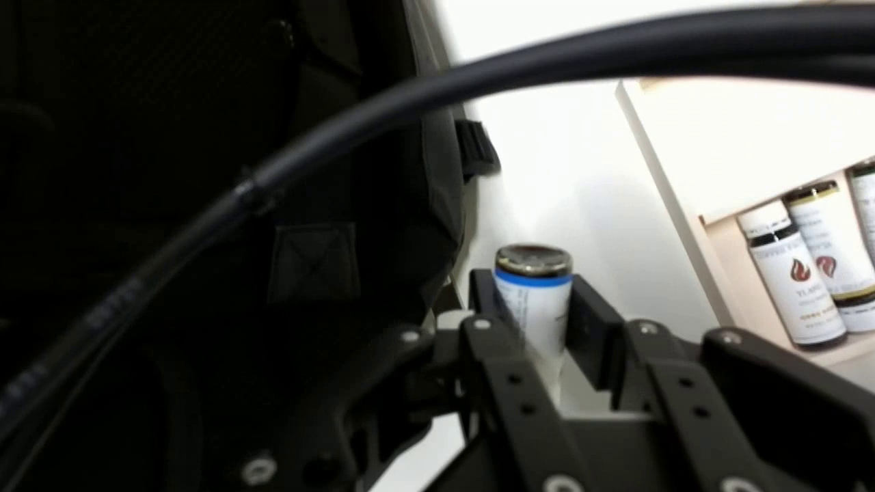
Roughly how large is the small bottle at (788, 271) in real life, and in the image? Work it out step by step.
Physical size ≈ 7.9 cm
Opposite edges: (758, 208), (825, 348)
Size in the image = √((825 - 758)² + (348 - 208)²) = 155 px
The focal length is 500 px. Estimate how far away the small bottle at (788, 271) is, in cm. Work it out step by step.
Depth = focal length × physical size / size in the image = 500 × 7.9 / 155 = 25.5 cm
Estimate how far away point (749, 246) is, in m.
0.27
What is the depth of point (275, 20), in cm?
19.5
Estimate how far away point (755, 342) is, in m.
0.12
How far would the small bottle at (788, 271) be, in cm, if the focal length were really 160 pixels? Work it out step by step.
Depth = focal length × physical size / size in the image = 160 × 7.9 / 155 = 8.2 cm
